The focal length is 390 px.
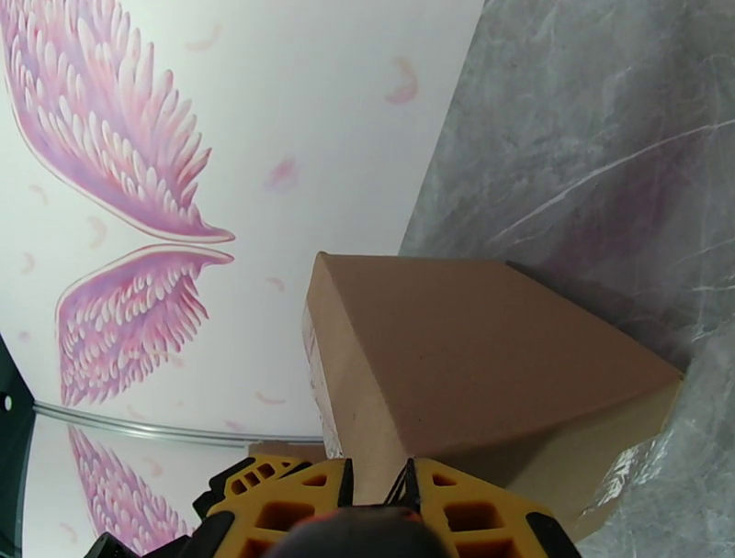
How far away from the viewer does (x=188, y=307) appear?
64.3 cm

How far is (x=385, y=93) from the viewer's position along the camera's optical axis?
18.37 inches

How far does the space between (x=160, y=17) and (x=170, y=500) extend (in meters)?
1.004

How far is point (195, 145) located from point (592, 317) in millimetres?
503

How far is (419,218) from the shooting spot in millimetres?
564

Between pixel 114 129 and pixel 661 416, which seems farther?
pixel 114 129

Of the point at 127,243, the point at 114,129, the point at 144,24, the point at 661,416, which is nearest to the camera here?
the point at 661,416

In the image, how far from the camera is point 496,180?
375 mm

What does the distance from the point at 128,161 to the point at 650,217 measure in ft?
1.988

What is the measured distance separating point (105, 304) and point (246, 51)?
52.9cm

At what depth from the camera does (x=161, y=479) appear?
776 mm

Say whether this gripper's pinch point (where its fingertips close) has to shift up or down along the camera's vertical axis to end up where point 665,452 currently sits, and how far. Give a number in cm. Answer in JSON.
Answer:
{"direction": "down", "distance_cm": 5.4}

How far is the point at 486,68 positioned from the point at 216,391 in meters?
0.817

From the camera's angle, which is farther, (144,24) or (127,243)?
(127,243)

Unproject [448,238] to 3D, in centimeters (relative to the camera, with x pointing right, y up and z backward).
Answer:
(8.8, 5.0, -47.3)

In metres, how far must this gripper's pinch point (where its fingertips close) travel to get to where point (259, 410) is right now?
0.876

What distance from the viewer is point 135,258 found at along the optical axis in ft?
1.829

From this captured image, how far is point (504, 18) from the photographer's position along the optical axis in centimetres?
35.2

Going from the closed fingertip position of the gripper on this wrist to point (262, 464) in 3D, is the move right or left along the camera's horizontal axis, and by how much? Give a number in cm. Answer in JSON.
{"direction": "left", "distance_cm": 7.9}

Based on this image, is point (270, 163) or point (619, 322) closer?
point (619, 322)

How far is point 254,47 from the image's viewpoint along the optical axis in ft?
1.302

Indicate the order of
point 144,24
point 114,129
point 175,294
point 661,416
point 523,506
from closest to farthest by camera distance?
point 523,506 → point 661,416 → point 144,24 → point 114,129 → point 175,294

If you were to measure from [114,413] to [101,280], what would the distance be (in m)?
0.492

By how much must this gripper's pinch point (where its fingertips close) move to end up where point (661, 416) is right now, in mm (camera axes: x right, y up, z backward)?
(150, -25, -64)

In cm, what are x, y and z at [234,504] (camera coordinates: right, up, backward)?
(-2.8, -4.5, -6.4)

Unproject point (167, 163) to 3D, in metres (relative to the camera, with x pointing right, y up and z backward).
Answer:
(-0.296, 0.163, -0.473)

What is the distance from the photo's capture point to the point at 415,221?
575 millimetres
